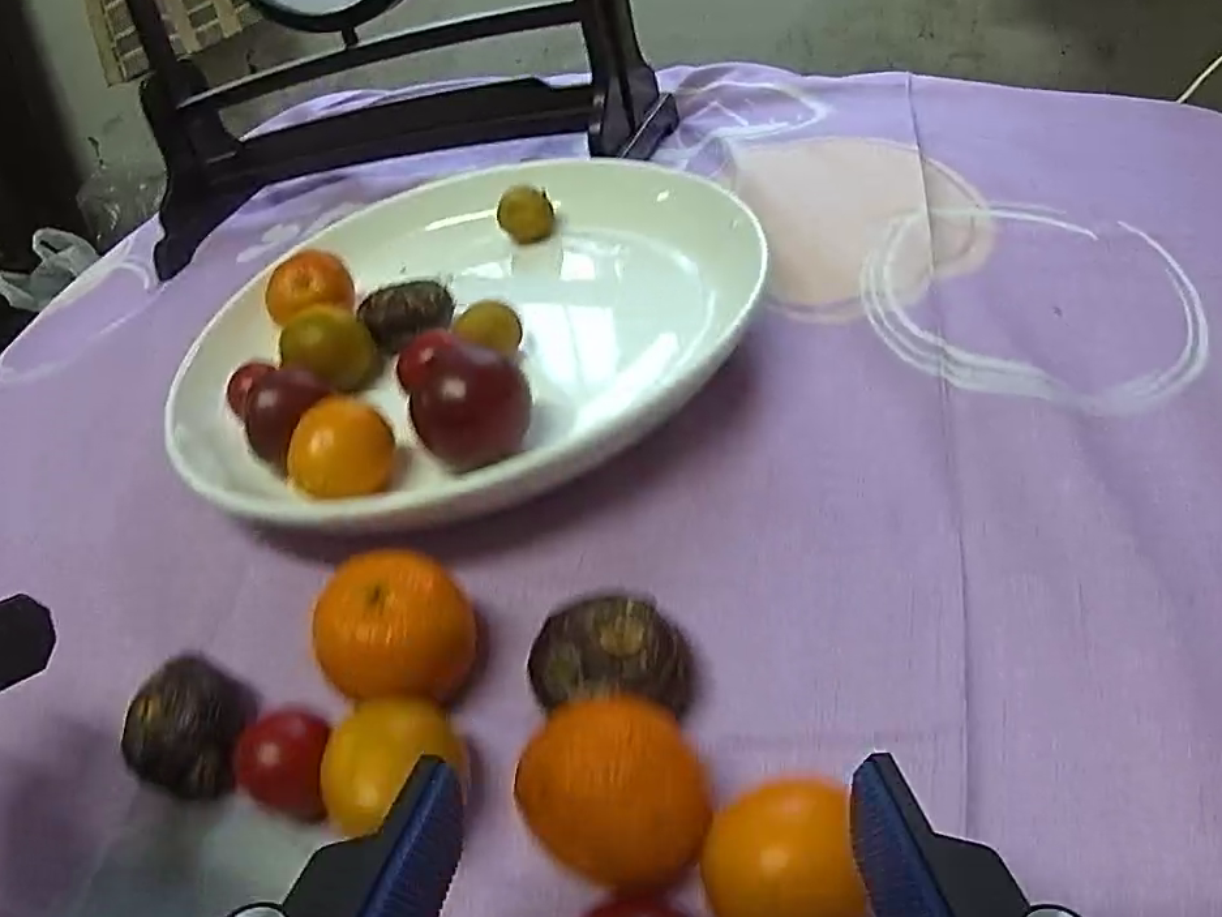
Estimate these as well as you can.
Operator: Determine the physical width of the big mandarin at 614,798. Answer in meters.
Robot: 0.042
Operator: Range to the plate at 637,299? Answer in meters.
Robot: 0.324
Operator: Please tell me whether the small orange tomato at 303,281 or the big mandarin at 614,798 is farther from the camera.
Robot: small orange tomato
